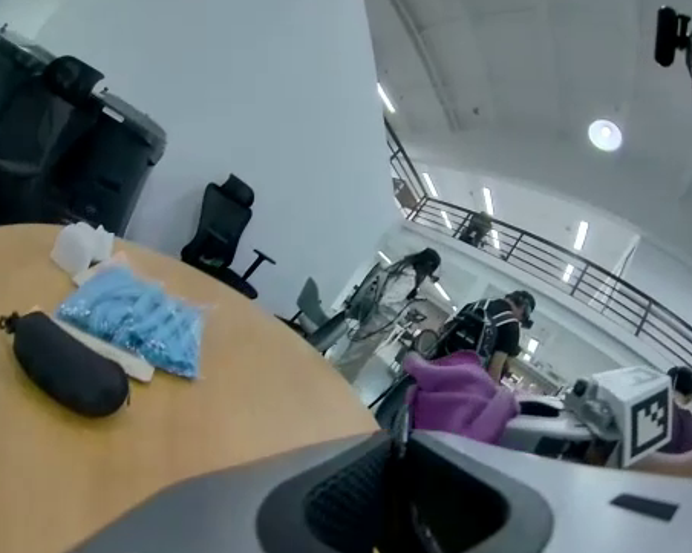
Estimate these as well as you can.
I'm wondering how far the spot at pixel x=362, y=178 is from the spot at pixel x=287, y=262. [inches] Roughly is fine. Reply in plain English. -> The spot at pixel x=362, y=178 lies at a distance from the spot at pixel x=287, y=262 of about 50 in.
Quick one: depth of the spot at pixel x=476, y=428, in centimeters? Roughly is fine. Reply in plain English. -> The distance between the lens and the spot at pixel x=476, y=428 is 14 cm.
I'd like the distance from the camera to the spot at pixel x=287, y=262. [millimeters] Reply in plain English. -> The spot at pixel x=287, y=262 lies at roughly 2617 mm from the camera.
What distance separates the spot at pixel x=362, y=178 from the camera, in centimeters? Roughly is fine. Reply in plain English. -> Measured from the camera, the spot at pixel x=362, y=178 is 265 cm away.
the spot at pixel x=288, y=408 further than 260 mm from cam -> yes
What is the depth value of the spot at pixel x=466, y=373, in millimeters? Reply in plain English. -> The range from the camera to the spot at pixel x=466, y=373 is 175 mm.
